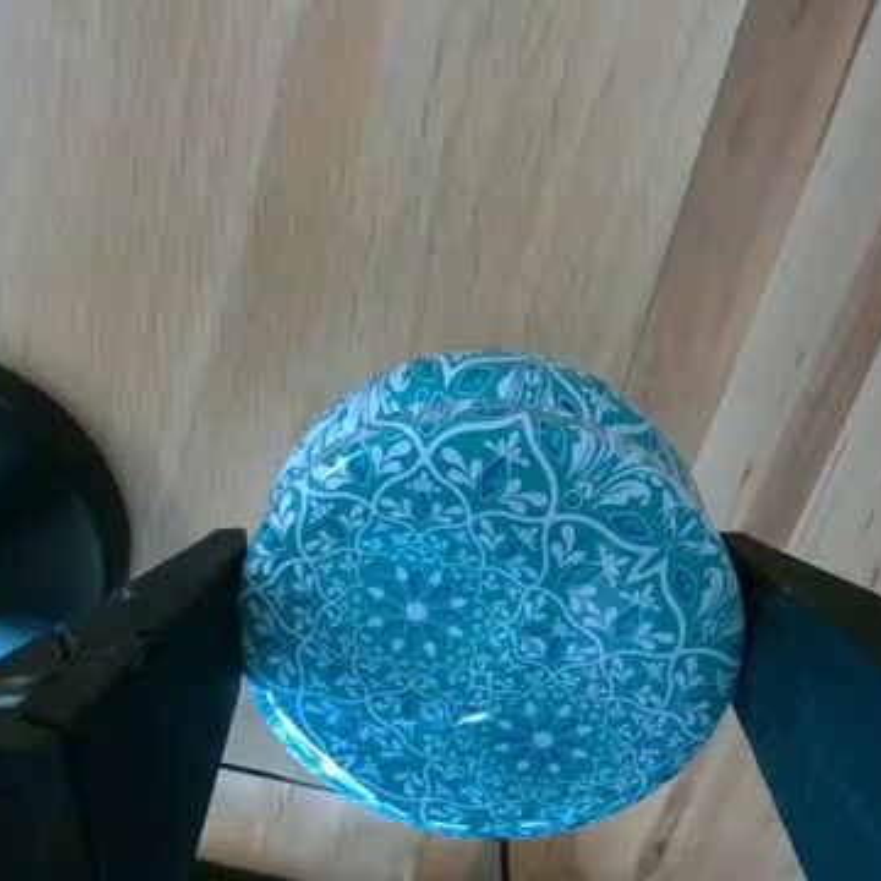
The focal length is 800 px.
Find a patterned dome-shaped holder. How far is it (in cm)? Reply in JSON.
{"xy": [493, 595], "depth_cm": 9.4}
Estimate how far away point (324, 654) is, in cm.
10.0
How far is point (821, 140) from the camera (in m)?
0.248
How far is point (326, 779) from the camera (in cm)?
10.7
